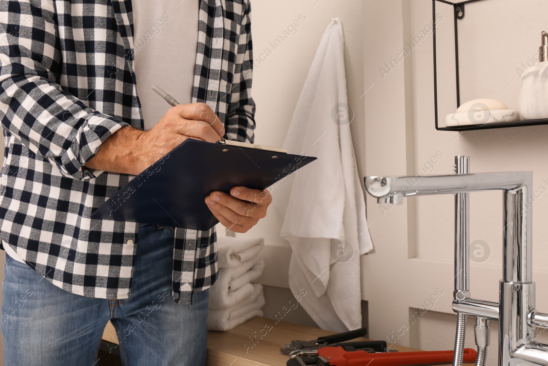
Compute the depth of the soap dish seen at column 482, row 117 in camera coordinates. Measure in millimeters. Approx. 908 mm
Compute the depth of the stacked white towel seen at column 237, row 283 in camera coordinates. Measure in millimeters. Approx. 1164 mm
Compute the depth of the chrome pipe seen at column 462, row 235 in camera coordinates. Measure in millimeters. Approx. 778 mm
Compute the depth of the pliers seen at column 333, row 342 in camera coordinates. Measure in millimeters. Approx. 1008 mm
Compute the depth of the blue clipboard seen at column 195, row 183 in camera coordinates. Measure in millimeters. Approx. 775 mm
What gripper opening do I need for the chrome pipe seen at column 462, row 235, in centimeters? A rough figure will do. Approx. 2 cm
